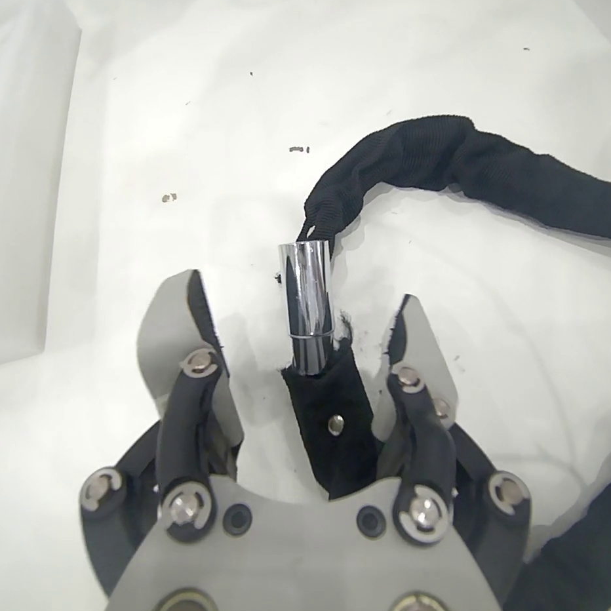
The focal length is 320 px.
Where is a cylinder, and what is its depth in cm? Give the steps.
Position in the image: (305, 261)
Endpoints: (303, 241), (311, 375)
Apparent size = sqrt((311 - 303)**2 + (375 - 241)**2) = 134 px
Real size ~ 4.8 cm
Depth = focal length * real size / apparent size = 320 * 4.8 / 134 = 11.5 cm
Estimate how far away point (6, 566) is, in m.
0.12
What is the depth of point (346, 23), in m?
0.21
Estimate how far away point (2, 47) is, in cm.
21.4
